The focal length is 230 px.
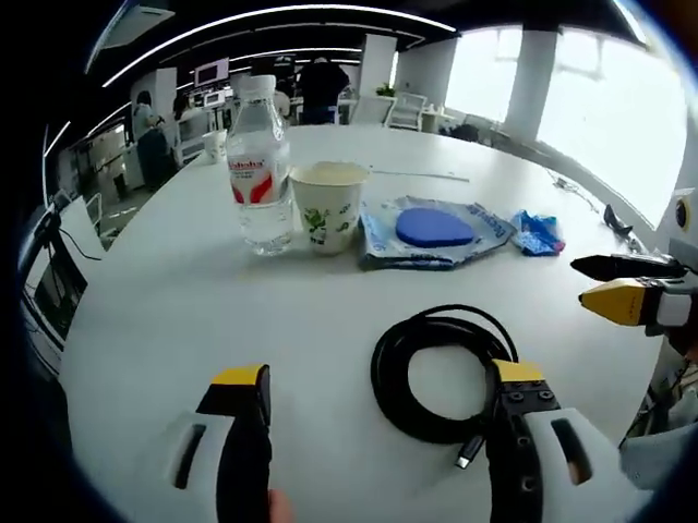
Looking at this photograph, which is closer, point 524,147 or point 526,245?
point 526,245

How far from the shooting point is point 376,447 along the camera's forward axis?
0.11 m

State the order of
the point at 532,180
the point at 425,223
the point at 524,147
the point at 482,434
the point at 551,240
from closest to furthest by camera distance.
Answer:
the point at 482,434
the point at 425,223
the point at 551,240
the point at 532,180
the point at 524,147

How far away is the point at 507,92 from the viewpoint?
6.621 ft

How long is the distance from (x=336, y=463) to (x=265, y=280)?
16.8 cm

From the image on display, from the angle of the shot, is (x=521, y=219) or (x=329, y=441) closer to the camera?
(x=329, y=441)

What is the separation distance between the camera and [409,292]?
21.3 cm

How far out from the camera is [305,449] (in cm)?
10.7

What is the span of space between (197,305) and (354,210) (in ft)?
0.58

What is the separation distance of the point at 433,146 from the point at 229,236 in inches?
28.15

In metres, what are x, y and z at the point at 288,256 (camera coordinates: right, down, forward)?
(-0.085, -0.012, 0.232)

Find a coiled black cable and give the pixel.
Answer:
(436, 365)

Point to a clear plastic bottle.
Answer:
[259,162]

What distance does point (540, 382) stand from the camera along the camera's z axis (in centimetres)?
7.5

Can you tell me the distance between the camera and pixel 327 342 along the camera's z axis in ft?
0.55

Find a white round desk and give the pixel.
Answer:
[164,316]

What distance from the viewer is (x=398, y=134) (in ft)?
2.58

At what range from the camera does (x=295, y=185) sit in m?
0.19

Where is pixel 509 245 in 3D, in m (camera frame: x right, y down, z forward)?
(0.208, -0.033, 0.297)

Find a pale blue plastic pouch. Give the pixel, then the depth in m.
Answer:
(388, 250), 0.237 m

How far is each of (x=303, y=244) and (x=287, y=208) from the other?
0.163ft

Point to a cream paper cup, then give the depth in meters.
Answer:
(331, 206), 0.195 meters
